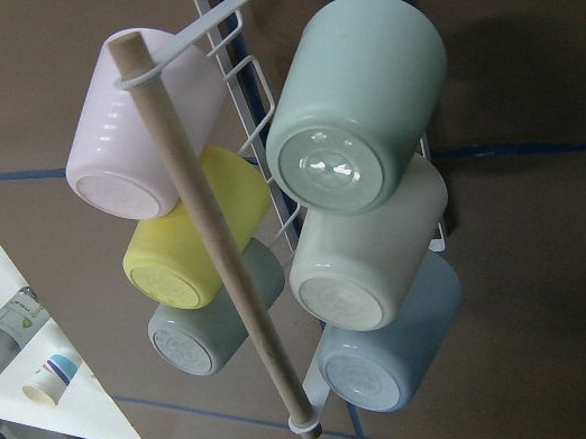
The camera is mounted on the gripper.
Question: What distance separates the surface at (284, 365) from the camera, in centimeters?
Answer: 28.6 cm

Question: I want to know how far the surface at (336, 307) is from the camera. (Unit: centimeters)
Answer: 26.5 cm

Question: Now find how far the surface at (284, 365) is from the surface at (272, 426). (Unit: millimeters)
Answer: 457 mm

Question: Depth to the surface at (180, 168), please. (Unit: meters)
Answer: 0.218 m

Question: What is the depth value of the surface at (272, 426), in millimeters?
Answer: 699 mm

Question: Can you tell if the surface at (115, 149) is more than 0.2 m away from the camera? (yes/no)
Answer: yes

